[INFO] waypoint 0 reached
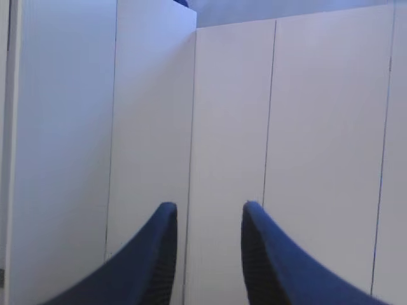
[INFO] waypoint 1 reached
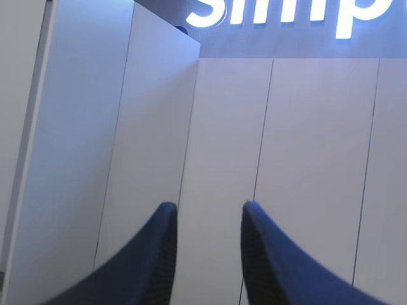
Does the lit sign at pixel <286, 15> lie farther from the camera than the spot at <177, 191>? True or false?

true

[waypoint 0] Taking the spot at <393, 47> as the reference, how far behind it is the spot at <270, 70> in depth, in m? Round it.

about 0.17 metres

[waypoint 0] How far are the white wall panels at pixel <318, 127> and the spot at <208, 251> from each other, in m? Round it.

about 0.68 metres

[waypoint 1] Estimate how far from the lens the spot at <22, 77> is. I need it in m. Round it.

about 0.71 metres

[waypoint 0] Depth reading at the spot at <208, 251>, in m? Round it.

about 1.34 metres

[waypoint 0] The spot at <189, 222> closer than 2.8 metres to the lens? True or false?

true

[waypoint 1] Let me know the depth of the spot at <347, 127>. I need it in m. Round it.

about 1.21 metres

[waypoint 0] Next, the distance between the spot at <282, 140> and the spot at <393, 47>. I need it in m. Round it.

about 0.48 metres

